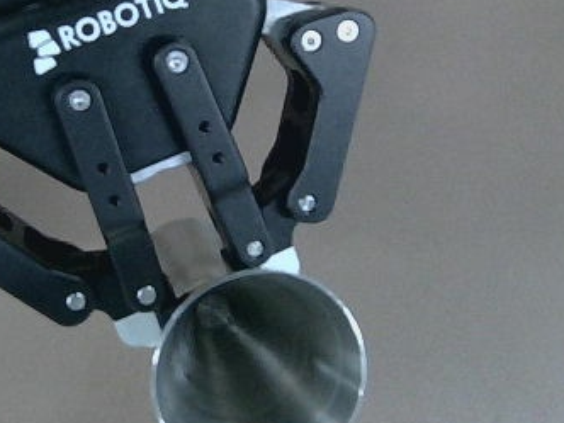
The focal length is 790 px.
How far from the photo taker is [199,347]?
213mm

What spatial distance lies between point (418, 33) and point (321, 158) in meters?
0.230

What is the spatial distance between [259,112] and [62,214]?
0.110 meters

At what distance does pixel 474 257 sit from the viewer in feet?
1.345

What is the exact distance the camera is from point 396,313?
15.69 inches

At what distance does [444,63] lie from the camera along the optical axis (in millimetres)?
418

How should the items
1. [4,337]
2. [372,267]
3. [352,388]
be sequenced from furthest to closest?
[372,267] → [4,337] → [352,388]

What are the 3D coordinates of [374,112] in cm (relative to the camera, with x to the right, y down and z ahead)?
(4.7, -5.1, 40.8)

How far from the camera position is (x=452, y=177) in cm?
41.2

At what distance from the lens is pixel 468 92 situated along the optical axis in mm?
419

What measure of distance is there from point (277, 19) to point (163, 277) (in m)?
0.076

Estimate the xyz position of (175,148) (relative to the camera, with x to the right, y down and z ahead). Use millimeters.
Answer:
(-27, -16, 199)

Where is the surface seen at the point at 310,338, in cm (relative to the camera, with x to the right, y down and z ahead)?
(0.6, 3.0, 19.1)

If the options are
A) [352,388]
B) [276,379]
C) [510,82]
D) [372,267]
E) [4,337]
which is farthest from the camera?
[510,82]

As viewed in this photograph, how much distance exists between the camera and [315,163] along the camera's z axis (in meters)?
0.211

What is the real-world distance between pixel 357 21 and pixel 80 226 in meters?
0.216

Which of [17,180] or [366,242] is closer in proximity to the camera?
[17,180]

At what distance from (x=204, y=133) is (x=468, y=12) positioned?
10.68 inches

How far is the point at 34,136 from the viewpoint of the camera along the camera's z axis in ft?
0.615

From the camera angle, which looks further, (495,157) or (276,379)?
(495,157)

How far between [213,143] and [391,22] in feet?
0.805

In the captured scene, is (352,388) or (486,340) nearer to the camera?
(352,388)

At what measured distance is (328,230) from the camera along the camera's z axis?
39.6 cm
